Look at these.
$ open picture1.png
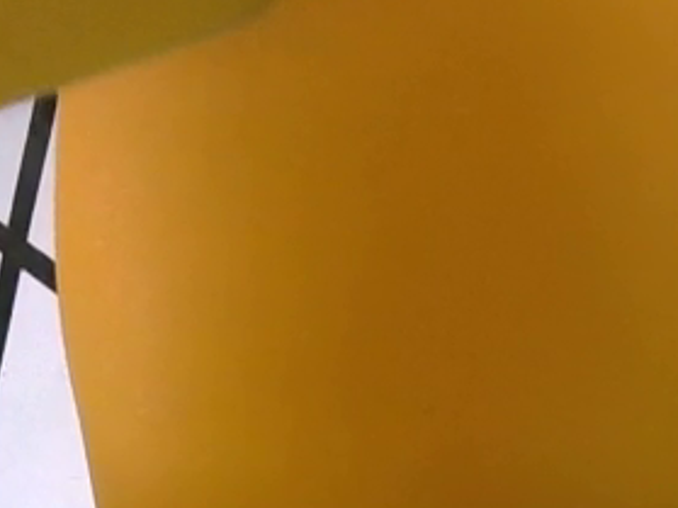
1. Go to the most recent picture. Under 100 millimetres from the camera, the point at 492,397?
yes
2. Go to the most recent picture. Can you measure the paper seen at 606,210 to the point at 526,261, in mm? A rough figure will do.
about 8 millimetres
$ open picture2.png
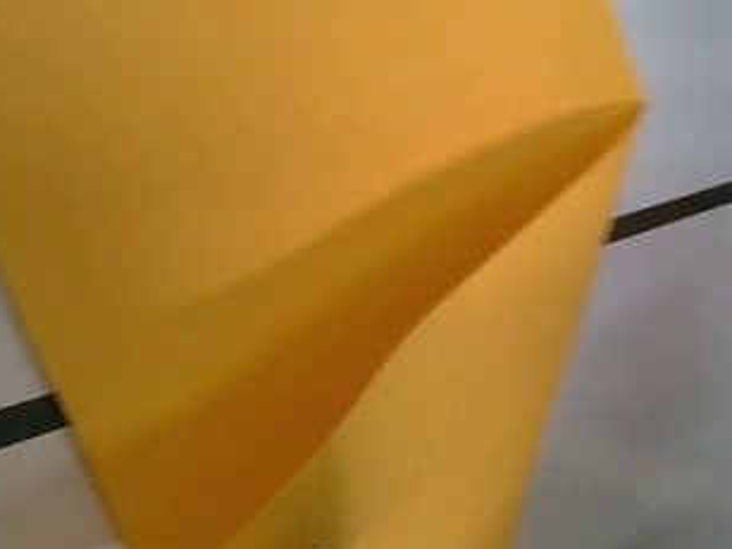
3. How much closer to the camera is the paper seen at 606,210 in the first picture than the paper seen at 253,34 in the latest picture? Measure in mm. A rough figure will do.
29 millimetres
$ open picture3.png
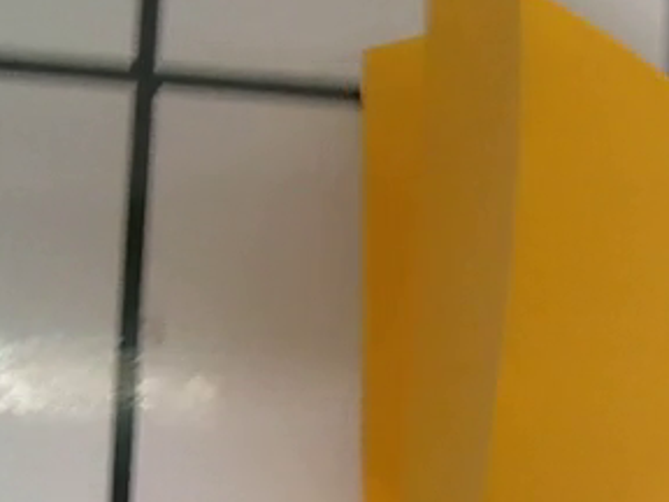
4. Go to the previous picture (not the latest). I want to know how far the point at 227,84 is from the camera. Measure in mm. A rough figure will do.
about 107 millimetres
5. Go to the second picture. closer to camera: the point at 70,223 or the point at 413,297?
the point at 70,223
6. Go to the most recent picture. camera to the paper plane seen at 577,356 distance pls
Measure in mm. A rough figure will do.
about 164 millimetres
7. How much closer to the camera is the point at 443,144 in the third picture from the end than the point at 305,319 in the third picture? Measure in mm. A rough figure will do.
84 millimetres
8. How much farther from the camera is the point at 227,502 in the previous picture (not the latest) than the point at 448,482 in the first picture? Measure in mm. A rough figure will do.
24 millimetres
